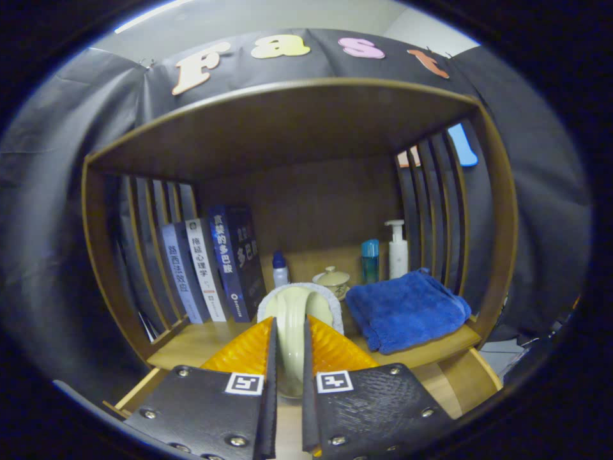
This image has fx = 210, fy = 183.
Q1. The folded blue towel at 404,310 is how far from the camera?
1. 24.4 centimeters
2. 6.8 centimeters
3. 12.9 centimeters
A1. 1

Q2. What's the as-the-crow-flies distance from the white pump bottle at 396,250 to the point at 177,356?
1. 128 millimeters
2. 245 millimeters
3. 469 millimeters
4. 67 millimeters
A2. 3

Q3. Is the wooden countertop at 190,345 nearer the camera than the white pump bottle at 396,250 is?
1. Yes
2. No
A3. 1

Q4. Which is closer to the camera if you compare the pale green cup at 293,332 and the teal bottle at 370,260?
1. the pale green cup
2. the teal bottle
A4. 1

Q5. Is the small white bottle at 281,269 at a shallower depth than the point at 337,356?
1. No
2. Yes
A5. 1

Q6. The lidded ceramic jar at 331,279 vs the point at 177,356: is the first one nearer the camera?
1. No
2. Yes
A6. 1

